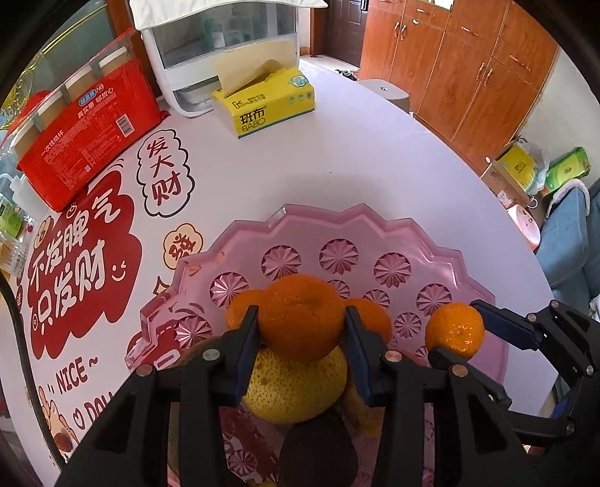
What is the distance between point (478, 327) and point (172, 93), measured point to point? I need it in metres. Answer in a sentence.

The 3D distance between point (478, 327) and point (172, 93) comes to 0.455 metres.

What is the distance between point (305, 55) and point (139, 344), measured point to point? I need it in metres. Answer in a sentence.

The 3D distance between point (305, 55) and point (139, 344) comes to 3.272 metres.

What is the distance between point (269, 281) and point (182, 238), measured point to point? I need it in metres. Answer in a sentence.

The 3D distance between point (269, 281) and point (182, 238) comes to 0.125 metres.

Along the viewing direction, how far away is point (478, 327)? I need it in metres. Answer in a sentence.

Point (478, 327) sits 0.099 metres from the camera.

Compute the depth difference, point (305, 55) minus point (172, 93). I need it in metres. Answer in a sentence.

The distance from the camera to point (305, 55) exceeds that to point (172, 93) by 1.859 metres.

